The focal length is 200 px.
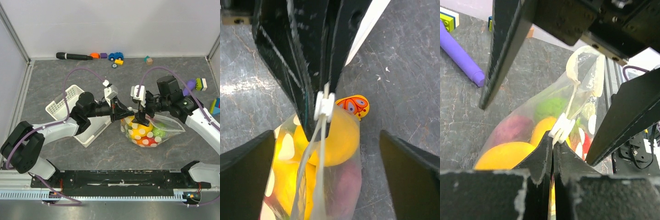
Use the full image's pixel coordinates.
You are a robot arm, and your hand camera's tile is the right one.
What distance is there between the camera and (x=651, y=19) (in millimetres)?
100

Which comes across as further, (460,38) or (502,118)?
(460,38)

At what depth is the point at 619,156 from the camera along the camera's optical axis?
0.42m

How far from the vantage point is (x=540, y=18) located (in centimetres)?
14.2

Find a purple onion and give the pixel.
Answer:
[512, 129]

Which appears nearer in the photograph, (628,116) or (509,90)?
(628,116)

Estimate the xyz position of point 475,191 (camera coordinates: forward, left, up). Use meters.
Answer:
(0.032, 0.012, -0.013)

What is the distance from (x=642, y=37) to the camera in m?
0.11

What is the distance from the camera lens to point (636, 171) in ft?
1.34

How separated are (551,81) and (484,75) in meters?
0.17

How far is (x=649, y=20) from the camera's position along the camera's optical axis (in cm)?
10.1

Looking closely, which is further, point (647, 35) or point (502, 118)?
point (502, 118)

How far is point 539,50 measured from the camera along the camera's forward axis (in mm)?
593

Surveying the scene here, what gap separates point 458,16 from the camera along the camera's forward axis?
53.5 centimetres

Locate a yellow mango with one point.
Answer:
(505, 157)

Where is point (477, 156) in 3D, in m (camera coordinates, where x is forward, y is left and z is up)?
(0.336, 0.122, -0.078)

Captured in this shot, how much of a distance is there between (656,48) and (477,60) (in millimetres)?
447

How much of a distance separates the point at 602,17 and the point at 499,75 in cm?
7.3

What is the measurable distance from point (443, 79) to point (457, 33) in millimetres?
176
